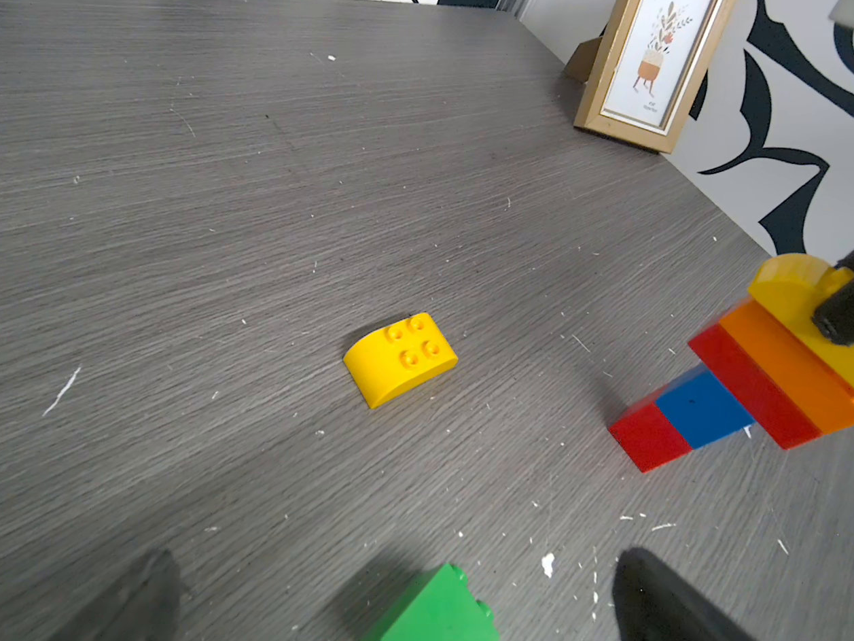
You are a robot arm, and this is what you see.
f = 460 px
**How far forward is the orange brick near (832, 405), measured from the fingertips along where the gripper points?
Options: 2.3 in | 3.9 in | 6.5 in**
3.9 in

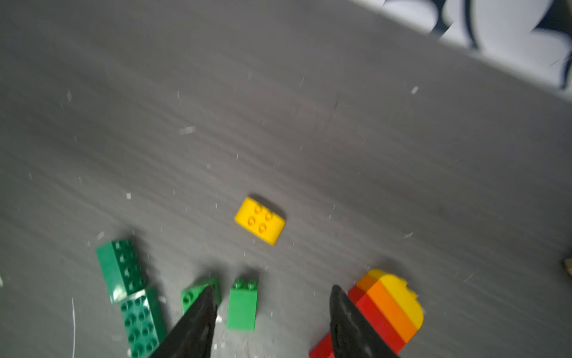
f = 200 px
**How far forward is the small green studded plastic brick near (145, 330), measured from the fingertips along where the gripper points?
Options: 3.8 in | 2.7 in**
2.7 in

